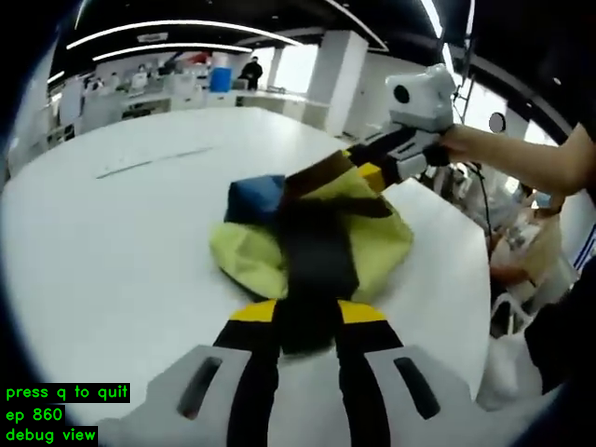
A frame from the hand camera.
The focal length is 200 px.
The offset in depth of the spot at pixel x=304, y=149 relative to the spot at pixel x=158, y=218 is 11.8 inches.
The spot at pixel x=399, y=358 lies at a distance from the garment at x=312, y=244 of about 3.8 inches.
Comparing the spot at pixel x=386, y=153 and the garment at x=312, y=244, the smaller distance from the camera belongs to the garment at x=312, y=244.
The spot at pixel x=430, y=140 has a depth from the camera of 6.6 inches.
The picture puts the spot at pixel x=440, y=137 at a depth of 6.8 inches.
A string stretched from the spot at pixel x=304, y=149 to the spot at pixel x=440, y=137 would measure 13.8 inches.
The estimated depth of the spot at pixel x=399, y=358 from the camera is 2.1 inches.
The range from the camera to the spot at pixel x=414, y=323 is 5.9 inches.
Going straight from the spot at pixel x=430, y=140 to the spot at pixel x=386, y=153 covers 2.1 inches.
